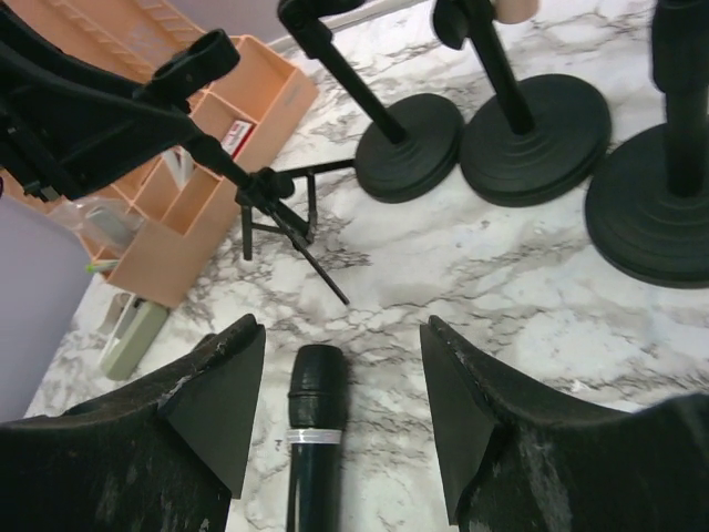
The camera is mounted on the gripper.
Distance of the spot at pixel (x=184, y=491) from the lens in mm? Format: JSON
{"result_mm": 82}
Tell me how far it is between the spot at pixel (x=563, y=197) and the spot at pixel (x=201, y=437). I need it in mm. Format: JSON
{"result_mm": 293}
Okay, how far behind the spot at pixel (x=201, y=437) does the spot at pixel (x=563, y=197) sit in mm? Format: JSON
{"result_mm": 217}
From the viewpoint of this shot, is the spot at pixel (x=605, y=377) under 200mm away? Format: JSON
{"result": false}
